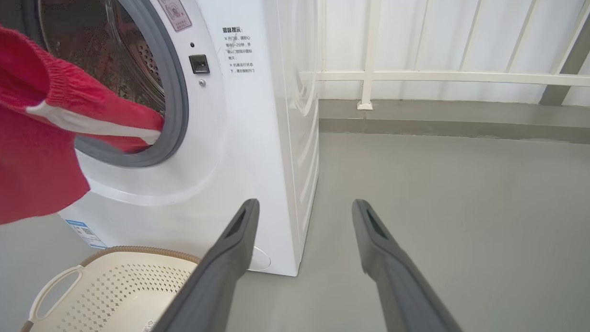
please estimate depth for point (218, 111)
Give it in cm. approximately 30.8 cm
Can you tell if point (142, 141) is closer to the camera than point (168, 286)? yep
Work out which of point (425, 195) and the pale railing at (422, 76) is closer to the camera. point (425, 195)
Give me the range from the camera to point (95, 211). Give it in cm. approximately 48.3 cm
